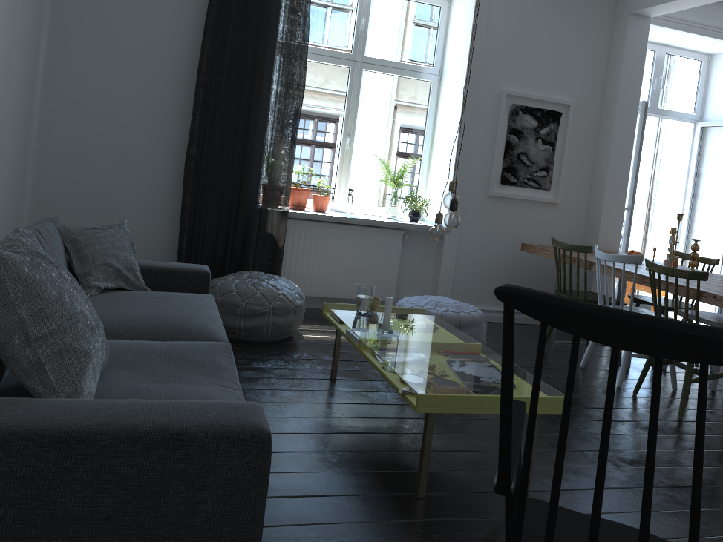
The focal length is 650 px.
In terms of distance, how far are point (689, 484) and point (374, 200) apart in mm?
3441

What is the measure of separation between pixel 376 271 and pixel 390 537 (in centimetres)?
326

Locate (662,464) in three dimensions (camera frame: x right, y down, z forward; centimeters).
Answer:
(134, 86, 306)

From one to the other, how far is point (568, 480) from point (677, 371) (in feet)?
8.10

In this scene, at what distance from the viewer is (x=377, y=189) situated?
18.7ft

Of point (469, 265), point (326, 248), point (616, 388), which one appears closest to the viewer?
point (616, 388)

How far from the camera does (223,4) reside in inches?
175

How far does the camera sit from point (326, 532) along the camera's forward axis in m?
2.15

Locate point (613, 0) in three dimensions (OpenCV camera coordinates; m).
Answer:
(2.20, -2.36, 5.49)

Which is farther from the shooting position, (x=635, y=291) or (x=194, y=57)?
(x=635, y=291)

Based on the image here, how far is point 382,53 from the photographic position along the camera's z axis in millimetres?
5482

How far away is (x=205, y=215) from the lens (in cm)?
465

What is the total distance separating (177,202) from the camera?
4.75 meters

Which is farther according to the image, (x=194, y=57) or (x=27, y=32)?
(x=194, y=57)

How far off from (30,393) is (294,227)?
11.1ft

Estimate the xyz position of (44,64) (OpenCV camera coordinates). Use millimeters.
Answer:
(-2140, -1390, 4254)

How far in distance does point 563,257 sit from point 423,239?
1.23 meters

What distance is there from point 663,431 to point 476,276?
2.28 meters

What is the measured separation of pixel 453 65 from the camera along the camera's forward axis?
543 cm

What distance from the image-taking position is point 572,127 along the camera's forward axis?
560 centimetres

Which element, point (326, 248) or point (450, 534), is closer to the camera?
point (450, 534)

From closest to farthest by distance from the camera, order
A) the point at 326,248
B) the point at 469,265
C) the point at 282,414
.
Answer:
1. the point at 282,414
2. the point at 326,248
3. the point at 469,265

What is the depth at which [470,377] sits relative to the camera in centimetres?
788
